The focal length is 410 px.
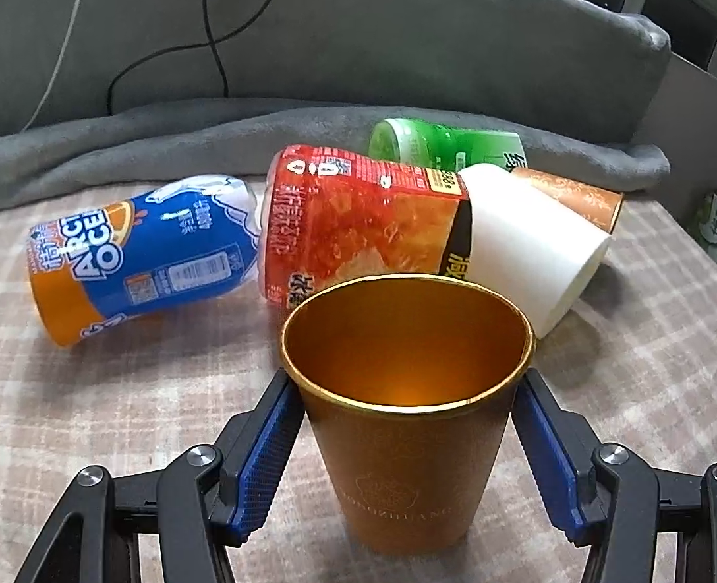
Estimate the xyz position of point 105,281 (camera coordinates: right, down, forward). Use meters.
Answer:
(-0.119, -0.003, 0.164)

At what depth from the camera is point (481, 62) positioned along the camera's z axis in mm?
327

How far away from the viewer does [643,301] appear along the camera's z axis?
0.872 feet

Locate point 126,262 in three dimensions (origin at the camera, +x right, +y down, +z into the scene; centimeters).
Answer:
(-11.0, -1.2, 16.8)

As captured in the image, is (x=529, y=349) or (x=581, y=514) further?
(x=529, y=349)

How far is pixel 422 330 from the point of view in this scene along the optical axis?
144 millimetres

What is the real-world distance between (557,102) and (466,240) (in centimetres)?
30.5

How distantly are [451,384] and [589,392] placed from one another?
116 millimetres

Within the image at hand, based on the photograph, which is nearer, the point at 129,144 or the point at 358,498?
the point at 358,498

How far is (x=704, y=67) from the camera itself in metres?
1.112

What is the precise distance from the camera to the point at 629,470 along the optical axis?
6.4 cm

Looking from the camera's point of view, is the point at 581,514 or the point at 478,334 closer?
the point at 581,514

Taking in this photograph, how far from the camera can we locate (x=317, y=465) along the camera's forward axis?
0.166 metres

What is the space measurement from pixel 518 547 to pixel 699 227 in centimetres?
72.8

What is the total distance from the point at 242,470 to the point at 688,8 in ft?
6.350

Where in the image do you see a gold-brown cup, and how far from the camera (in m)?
(408, 425), 0.084 m

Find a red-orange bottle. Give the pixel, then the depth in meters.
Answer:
(364, 227), 0.176 meters

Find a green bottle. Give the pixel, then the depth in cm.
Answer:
[442,145], 27.2 cm

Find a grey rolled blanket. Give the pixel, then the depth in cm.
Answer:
(151, 136), 28.8 cm

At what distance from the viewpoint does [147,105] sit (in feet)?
0.953

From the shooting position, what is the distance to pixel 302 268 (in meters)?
0.177
